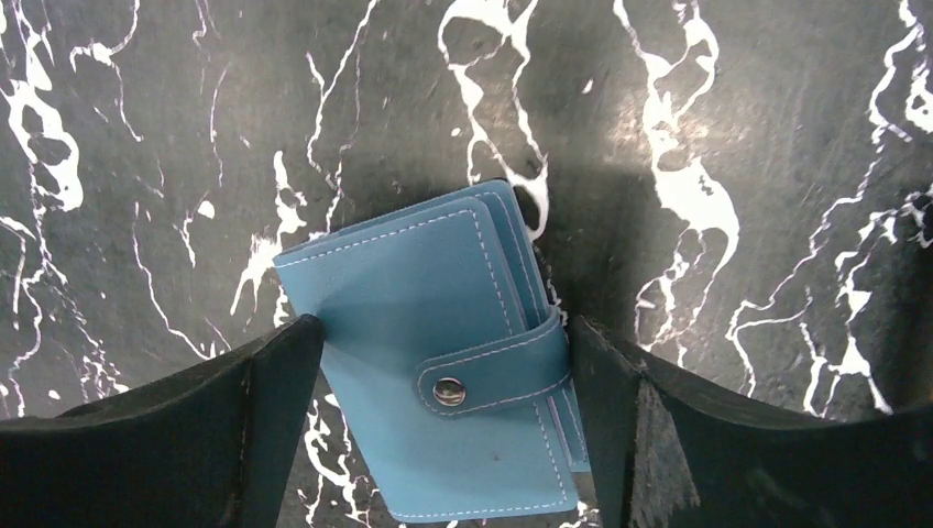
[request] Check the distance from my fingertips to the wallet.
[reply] 1.5 centimeters
